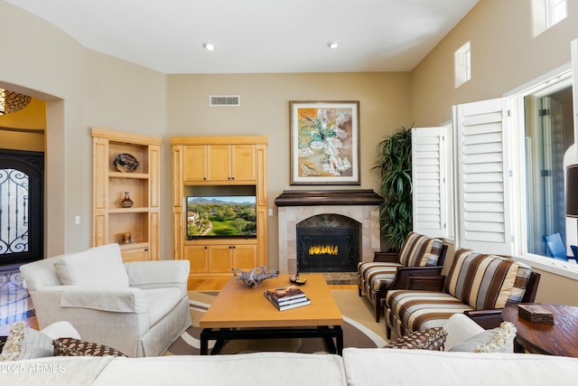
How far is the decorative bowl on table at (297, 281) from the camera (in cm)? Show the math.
Endpoints: (289, 278), (306, 282)
Physical size ≈ 17.8 cm
Size in pixels = √((306 - 289)² + (282 - 278)²) = 17 px
Focal length ≈ 280 px
Depth = focal length · physical size / size in pixels = 280 · 17.8 / 17 = 293.2 cm
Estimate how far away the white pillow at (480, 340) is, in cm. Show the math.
Endpoints: (448, 350), (513, 350)
Physical size ≈ 22.2 cm
Size in pixels = 513 - 448 = 65 px
Depth = focal length · physical size / size in pixels = 280 · 22.2 / 65 = 95.6 cm
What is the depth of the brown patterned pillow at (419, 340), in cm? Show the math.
Endpoints: (384, 346), (444, 346)
Physical size ≈ 22.0 cm
Size in pixels = 444 - 384 = 60 px
Depth = focal length · physical size / size in pixels = 280 · 22.0 / 60 = 102.7 cm
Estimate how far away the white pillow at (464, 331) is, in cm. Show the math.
Endpoints: (444, 350), (484, 329)
Physical size ≈ 19.7 cm
Size in pixels = √((484 - 444)² + (350 - 329)²) = 45 px
Depth = focal length · physical size / size in pixels = 280 · 19.7 / 45 = 122.6 cm
